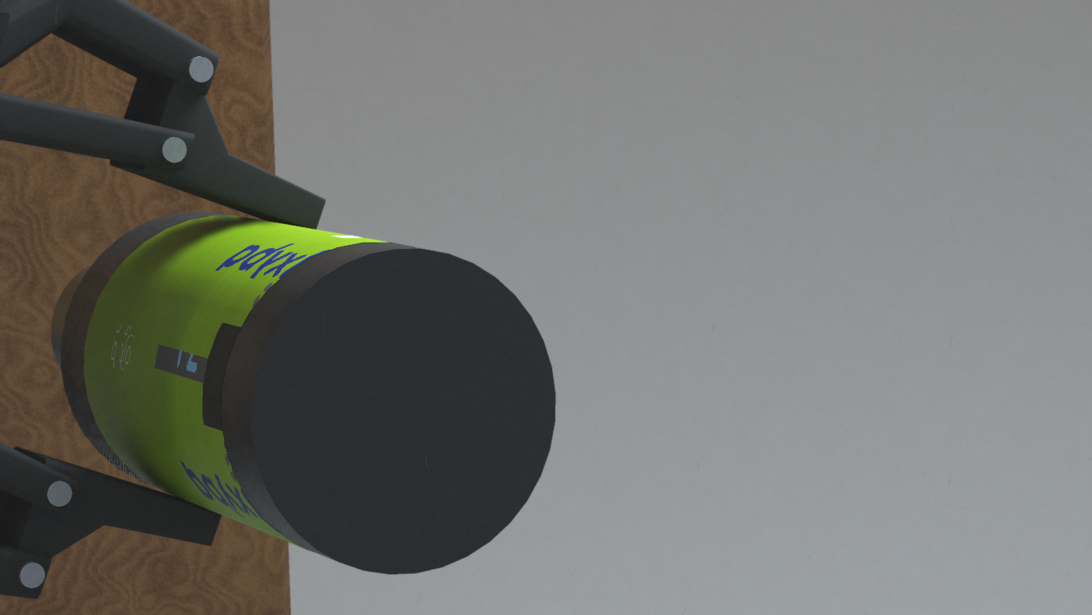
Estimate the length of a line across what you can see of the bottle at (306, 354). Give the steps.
Real size ≈ 5.3 cm
Opposite edges: (272, 535), (329, 232)
Size in pixels = √((329 - 272)² + (535 - 232)²) = 308 px
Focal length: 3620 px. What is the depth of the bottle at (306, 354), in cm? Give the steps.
Depth = focal length · real size / size in pixels = 3620 · 5.3 / 308 = 62.3 cm
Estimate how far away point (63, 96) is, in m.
1.730
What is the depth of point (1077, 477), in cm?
231.4
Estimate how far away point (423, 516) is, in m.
0.594
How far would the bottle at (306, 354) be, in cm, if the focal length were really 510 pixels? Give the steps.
Depth = focal length · real size / size in pixels = 510 · 5.3 / 308 = 8.8 cm
